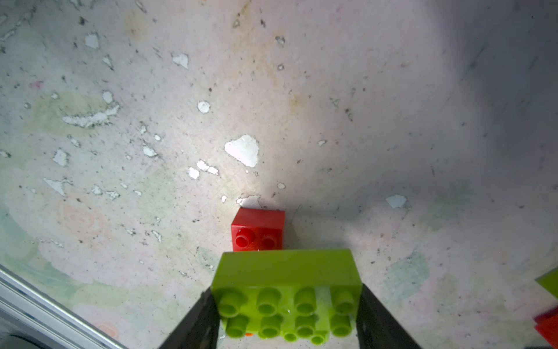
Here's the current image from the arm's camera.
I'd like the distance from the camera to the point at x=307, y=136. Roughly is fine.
116 mm or so.
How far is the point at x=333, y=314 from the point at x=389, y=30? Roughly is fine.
It comes to 127 mm.
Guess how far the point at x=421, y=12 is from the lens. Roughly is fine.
The camera is 92 mm from the point at x=421, y=12.
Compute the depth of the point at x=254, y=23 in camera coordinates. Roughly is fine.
98 mm from the camera.
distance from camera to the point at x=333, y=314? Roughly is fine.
87 mm.
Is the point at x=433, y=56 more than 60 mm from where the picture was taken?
yes
